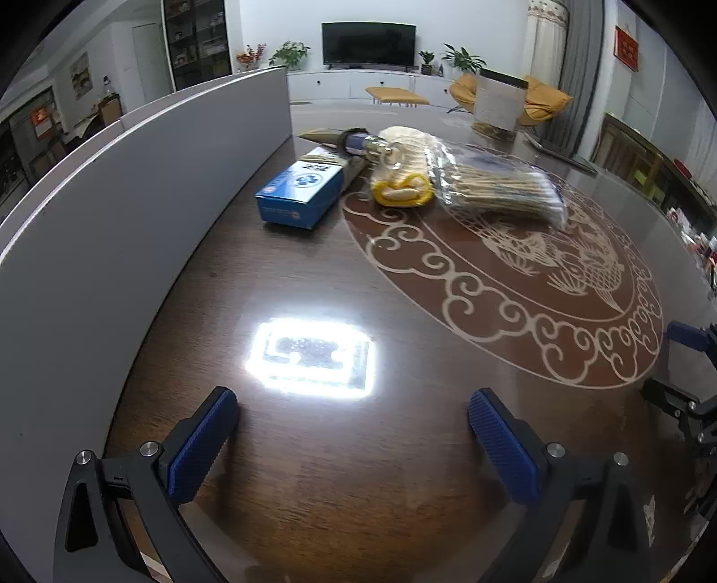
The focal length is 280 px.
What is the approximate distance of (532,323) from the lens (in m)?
0.135

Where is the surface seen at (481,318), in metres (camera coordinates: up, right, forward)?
(-0.002, 0.069, 0.137)

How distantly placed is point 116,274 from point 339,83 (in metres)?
3.056

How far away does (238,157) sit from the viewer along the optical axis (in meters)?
0.196

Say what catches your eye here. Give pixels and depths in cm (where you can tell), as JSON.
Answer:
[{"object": "dark wooden table", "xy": [314, 493], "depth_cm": 9.1}, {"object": "small glass bottle", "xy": [381, 150]}, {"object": "blue box", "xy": [300, 195], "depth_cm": 16.1}, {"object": "curved grey partition", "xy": [135, 202], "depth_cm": 10.2}]

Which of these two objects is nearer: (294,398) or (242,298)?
(294,398)

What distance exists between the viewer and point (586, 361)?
0.119m

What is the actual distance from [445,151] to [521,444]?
0.670 feet

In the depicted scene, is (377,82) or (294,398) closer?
(294,398)

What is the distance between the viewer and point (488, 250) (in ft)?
0.554

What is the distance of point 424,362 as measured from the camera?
0.405 ft

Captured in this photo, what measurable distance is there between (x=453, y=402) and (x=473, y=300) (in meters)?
0.060

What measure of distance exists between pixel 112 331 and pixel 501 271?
22.5cm

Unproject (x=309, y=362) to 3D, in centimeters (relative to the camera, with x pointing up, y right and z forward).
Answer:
(-2.2, -1.9, 12.4)

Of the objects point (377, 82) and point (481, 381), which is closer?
point (481, 381)

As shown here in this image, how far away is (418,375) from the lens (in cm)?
12.0

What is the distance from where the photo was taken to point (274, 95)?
221 mm

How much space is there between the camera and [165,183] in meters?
0.121
